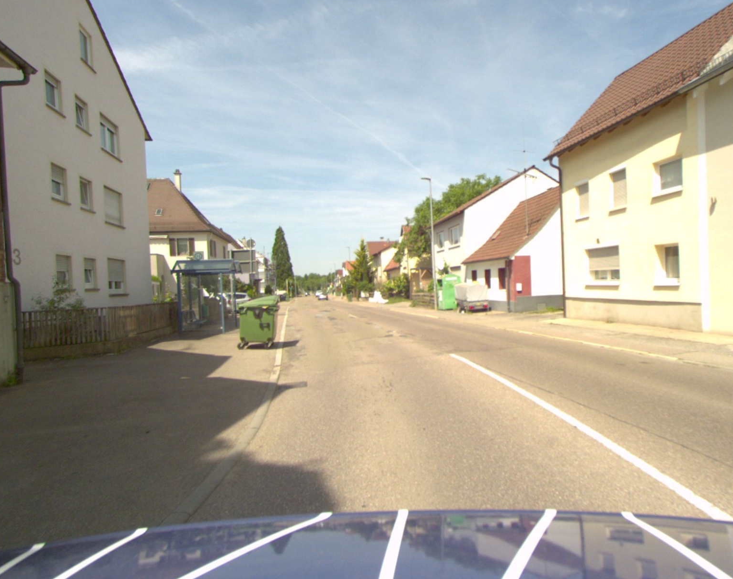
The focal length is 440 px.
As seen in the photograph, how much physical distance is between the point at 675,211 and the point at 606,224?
9.11ft

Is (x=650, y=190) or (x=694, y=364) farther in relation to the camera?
(x=650, y=190)

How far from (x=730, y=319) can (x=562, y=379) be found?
20.6 ft

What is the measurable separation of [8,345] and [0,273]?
3.99 ft

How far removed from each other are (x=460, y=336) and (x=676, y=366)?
5950mm

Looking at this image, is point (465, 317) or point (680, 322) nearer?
point (680, 322)

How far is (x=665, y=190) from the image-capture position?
11.8m

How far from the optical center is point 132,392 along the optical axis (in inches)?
310

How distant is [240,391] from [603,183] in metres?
12.9

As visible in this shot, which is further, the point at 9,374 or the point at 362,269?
the point at 362,269

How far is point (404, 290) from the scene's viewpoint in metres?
43.6

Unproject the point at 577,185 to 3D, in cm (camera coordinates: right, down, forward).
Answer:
(775, -377, 1525)

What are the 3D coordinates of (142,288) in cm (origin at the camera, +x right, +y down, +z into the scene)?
(-956, -4, 1989)

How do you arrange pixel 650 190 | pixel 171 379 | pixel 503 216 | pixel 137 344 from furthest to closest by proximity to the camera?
pixel 503 216 > pixel 137 344 > pixel 650 190 > pixel 171 379

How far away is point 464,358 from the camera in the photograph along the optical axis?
904 cm

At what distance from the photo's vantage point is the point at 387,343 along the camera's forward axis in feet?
41.5

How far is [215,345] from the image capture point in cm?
1441

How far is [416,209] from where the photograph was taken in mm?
39800

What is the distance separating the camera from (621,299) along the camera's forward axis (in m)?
13.3

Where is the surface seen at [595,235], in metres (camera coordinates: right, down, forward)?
(7.96, -1.87, 14.41)

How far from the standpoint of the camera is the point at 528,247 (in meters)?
20.8

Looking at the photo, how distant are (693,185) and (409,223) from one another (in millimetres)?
30347

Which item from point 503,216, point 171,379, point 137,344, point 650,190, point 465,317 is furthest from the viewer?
point 503,216
